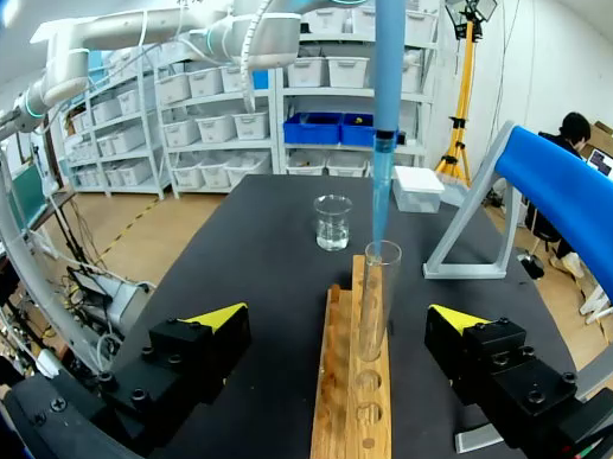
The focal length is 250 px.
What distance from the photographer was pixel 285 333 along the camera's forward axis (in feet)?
1.038

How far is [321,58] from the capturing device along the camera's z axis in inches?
57.89

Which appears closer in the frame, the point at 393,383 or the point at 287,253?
the point at 393,383

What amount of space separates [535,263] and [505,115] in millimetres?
1519

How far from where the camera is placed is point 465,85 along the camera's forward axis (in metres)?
1.257

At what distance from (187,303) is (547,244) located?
6.260ft

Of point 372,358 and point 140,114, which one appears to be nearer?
point 372,358

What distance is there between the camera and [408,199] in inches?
20.99

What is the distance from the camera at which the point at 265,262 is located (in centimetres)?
43.7

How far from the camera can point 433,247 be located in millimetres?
440

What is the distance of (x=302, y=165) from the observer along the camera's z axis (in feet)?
6.712

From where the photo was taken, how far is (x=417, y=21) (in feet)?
3.746

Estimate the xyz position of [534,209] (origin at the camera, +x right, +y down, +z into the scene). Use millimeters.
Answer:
(1365, -109, 1044)

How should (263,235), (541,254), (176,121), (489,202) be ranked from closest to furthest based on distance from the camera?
(263,235), (541,254), (489,202), (176,121)

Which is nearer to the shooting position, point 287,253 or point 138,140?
point 287,253

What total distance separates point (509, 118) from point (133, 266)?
3588mm

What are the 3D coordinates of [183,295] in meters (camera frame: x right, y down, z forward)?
(-0.208, 0.110, 0.373)

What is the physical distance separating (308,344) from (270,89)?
1797 mm

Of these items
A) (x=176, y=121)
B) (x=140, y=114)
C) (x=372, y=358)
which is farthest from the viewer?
(x=176, y=121)

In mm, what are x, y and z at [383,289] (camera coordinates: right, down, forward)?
(46, 37, 145)

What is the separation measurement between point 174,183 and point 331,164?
1564 millimetres

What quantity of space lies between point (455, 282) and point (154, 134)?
9.458 feet

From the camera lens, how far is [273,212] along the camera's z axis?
57.2 centimetres
